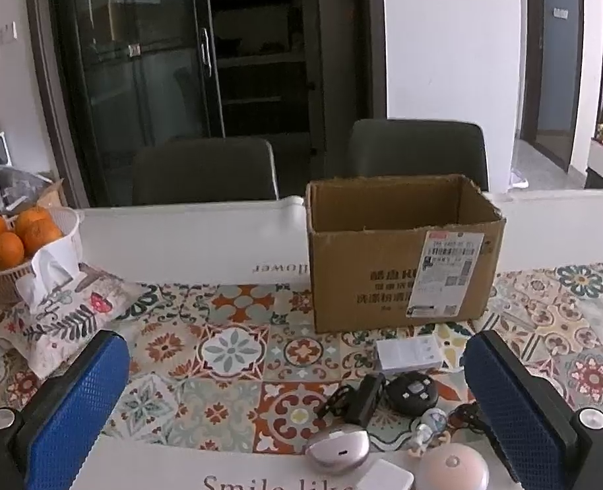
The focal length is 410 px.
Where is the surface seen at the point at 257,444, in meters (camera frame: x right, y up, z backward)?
(-0.045, -0.210, -0.389)

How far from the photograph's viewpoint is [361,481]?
0.318 m

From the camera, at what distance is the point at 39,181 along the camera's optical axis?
1.673m

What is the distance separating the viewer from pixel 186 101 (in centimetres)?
170.8

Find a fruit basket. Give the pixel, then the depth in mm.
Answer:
(21, 246), 580 mm

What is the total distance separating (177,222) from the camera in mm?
822

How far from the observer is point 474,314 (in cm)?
50.5

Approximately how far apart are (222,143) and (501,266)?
2.156ft

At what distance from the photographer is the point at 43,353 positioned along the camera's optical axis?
1.444 feet

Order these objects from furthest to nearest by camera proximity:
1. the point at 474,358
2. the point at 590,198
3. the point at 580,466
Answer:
the point at 590,198
the point at 474,358
the point at 580,466

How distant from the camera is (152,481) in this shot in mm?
345

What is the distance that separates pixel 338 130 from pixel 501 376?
1862 millimetres

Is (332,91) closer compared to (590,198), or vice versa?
(590,198)

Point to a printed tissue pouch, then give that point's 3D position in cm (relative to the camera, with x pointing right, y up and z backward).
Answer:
(64, 312), at (-32.7, -9.8, -48.9)

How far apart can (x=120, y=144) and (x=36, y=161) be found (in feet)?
1.569

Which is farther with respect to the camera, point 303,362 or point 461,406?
point 303,362

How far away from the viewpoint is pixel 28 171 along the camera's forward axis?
166.3 cm

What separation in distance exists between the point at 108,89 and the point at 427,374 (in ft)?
6.052

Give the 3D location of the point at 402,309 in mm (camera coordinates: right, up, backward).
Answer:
(127, -83, -499)
